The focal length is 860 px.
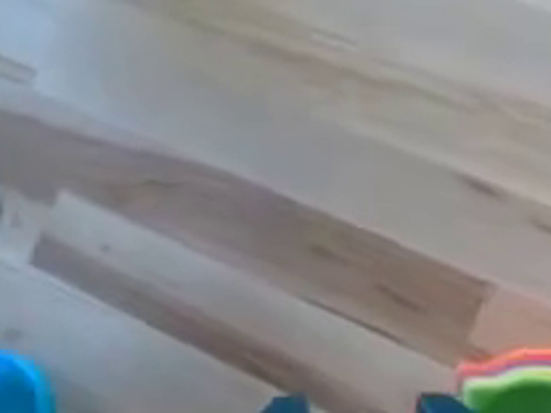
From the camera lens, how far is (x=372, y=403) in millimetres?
399

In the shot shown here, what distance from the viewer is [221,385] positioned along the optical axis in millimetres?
421

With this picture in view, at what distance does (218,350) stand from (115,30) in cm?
19.0

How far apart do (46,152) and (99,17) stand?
82 millimetres

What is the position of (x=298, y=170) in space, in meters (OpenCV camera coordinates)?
(0.012, -0.017, 0.439)

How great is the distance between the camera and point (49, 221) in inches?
18.51

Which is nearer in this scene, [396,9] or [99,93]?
[396,9]

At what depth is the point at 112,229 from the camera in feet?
1.504

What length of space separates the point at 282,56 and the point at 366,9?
5.0 cm

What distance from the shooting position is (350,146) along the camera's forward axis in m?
0.434

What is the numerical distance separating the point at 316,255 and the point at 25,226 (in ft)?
0.543

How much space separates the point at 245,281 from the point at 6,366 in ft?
0.417

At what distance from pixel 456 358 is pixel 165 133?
0.633 ft

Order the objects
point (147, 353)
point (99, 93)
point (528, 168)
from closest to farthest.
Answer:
1. point (528, 168)
2. point (147, 353)
3. point (99, 93)

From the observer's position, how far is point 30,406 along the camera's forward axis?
1.377ft

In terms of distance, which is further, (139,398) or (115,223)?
(115,223)

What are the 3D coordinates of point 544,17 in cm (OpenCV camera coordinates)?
(13.1, -9.1, 42.3)

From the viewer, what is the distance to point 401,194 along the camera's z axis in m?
0.421

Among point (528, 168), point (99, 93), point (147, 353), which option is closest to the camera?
point (528, 168)

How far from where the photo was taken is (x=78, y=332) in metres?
0.449

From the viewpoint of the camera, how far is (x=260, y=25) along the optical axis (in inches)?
18.28

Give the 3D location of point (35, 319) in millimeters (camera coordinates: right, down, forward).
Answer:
(-128, 61, 457)

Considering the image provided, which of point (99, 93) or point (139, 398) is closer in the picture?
point (139, 398)
